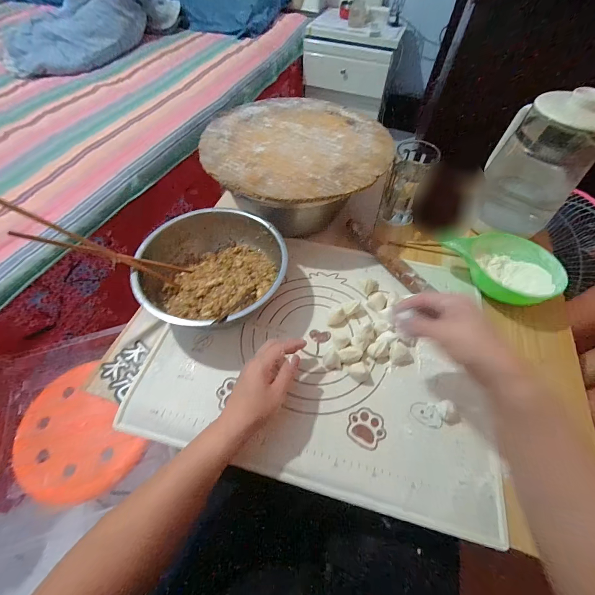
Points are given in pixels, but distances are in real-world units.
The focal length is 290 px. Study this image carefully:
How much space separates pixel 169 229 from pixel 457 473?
553 mm

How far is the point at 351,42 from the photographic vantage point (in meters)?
1.39

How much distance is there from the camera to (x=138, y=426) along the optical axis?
0.38 m

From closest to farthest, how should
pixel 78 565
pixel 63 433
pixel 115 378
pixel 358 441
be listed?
1. pixel 78 565
2. pixel 358 441
3. pixel 115 378
4. pixel 63 433

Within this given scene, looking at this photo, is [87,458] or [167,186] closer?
[87,458]

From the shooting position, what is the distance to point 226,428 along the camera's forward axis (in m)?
0.32

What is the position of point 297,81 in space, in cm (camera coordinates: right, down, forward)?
(-0.1, -115.3, 153.2)

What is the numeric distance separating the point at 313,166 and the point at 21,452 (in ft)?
2.57

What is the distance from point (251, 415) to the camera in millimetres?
320

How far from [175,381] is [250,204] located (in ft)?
1.04

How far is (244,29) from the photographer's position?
4.332 feet

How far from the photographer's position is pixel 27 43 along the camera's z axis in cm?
102.4

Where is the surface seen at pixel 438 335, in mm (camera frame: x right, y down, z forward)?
(152, 40, 308)

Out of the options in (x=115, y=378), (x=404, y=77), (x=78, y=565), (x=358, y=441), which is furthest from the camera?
(x=404, y=77)

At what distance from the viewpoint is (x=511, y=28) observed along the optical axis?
0.66 m

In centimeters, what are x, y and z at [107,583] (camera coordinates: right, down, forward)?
(-16.0, 24.0, 24.2)

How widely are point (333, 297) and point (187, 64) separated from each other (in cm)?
124.3

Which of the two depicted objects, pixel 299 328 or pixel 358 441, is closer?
pixel 358 441

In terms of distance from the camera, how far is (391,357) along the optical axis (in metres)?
0.43

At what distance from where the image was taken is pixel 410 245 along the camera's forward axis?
22.44 inches

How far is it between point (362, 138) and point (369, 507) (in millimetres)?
599

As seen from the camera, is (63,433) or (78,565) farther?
(63,433)

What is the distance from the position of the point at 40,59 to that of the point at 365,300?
53.88 inches
